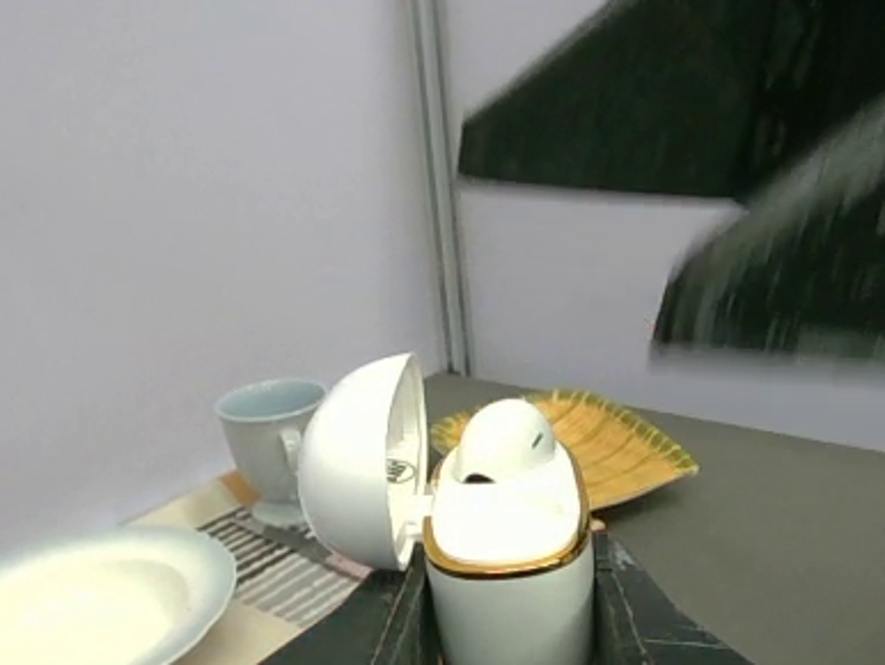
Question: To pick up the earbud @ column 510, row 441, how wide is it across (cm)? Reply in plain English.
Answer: The real-world width of the earbud @ column 510, row 441 is close to 1.6 cm.

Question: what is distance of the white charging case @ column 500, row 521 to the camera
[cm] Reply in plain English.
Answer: The estimated depth of the white charging case @ column 500, row 521 from the camera is 12.0 cm.

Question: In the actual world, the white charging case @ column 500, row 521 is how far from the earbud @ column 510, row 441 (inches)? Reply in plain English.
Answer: distance from the white charging case @ column 500, row 521 to the earbud @ column 510, row 441 is roughly 0.7 in

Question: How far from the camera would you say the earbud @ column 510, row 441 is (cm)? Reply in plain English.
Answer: The distance between the lens and the earbud @ column 510, row 441 is 13.6 cm.

